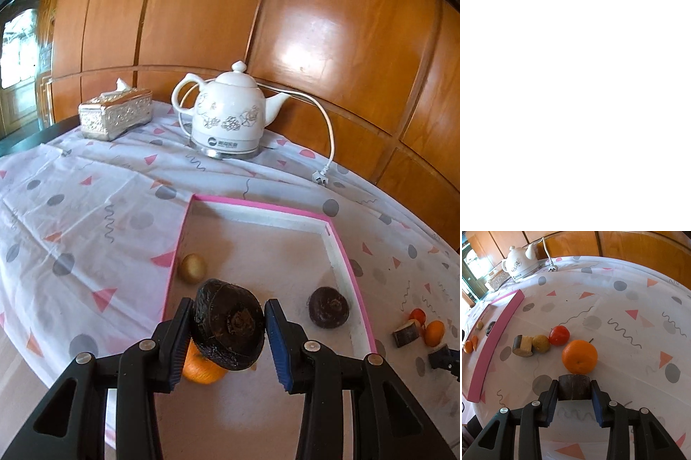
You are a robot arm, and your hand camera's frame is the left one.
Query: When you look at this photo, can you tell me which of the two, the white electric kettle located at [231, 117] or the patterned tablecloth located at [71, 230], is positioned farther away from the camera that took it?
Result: The white electric kettle
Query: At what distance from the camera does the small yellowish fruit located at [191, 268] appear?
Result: About 189 mm
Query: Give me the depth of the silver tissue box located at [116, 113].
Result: About 392 mm
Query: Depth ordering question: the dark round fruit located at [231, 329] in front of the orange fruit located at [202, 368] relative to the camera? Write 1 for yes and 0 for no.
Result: 1
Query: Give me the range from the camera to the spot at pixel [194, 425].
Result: About 110 mm
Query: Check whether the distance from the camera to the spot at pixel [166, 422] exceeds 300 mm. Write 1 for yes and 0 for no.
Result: 0
